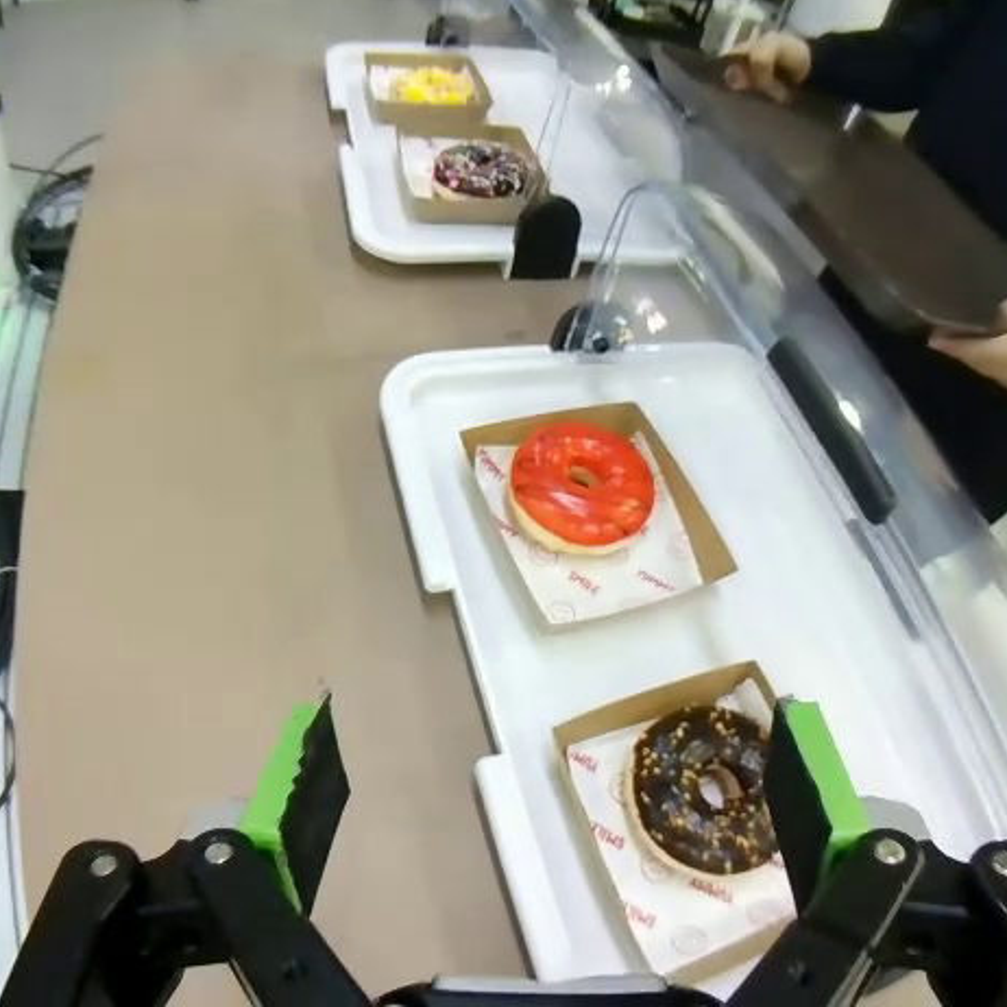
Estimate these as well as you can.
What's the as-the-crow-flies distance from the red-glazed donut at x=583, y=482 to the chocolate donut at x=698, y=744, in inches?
Close to 7.2 inches.

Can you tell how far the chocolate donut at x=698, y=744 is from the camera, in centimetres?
38.7 centimetres or so.

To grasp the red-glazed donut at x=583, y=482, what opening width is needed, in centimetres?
8.7 centimetres or so.

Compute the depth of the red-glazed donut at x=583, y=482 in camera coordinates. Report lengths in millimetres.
Around 497 millimetres.

